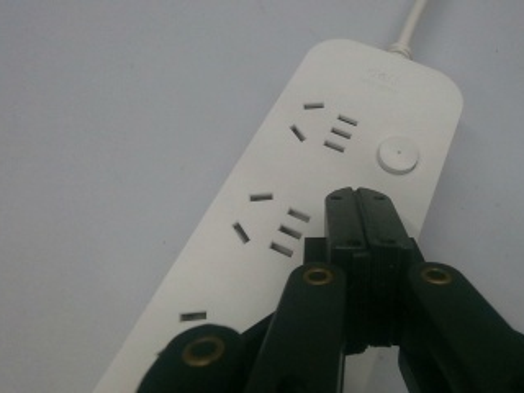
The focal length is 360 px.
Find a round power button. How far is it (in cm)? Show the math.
Location: (398, 153)
Edges: (379, 155), (418, 155)
Apparent span = 418 - 379 = 39 px
Real span ~ 1.4 cm
Depth = focal length * real span / apparent span = 360 * 1.4 / 39 = 12.9 cm
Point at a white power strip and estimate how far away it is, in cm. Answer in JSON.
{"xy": [357, 128], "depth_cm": 13.1}
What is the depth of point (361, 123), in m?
0.132
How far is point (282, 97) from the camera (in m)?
0.136
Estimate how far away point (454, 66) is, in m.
0.187
